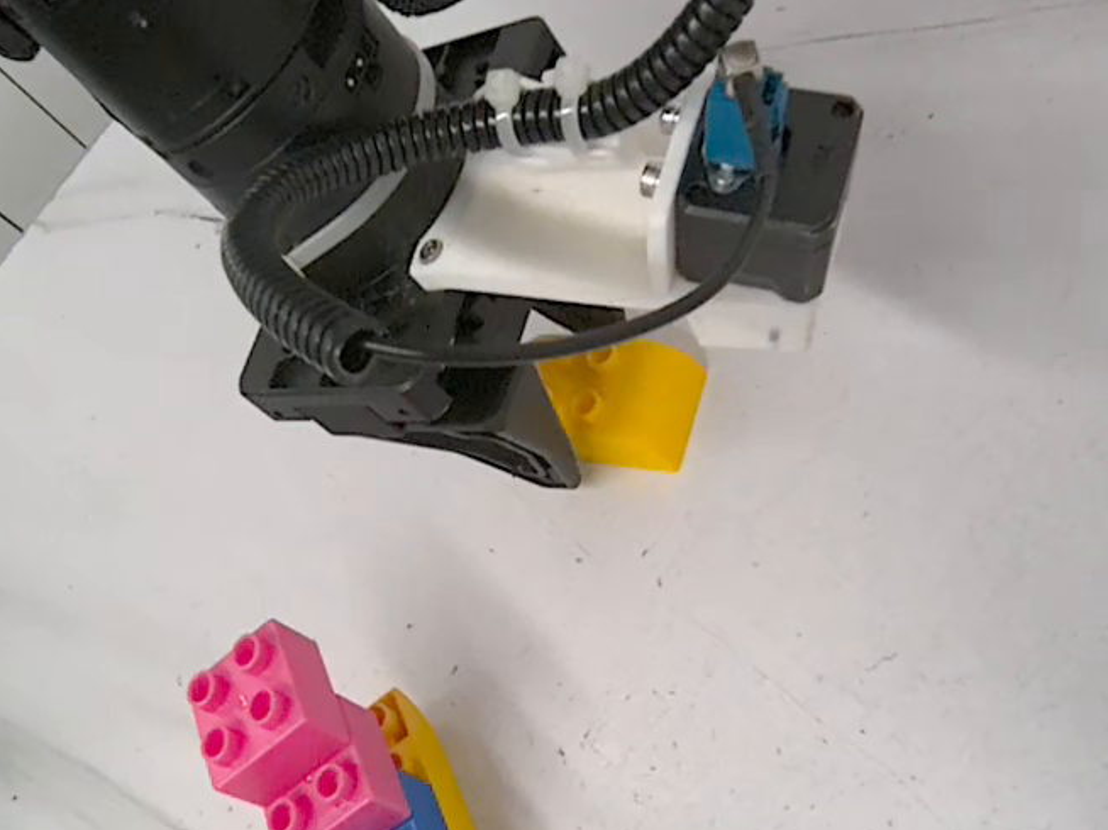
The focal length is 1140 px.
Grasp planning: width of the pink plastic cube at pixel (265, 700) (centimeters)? roughly 3.6 centimeters
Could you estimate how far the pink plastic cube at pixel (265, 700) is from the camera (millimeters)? Depth: 288 millimeters.
